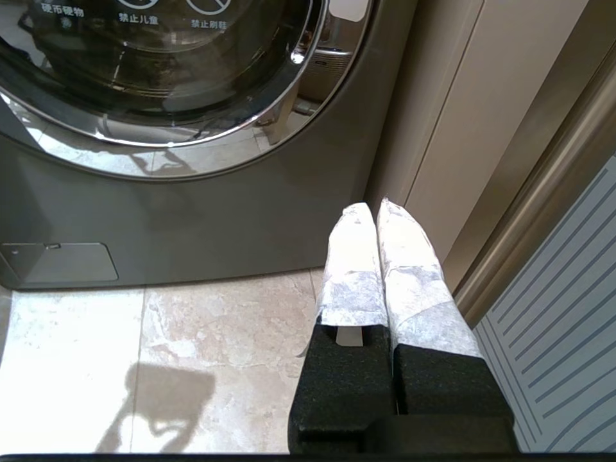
[request] What is the distance between the camera and the surface at (459, 170), in cm?
[reply] ~69.6 cm.
[request] Can you tell how far the surface at (99, 86) is from the camera, in cm?
[reply] ~51.6 cm.
[request] What's the distance to the beige panel located at (442, 128) from the camera position, in cm?
[reply] ~62.2 cm.
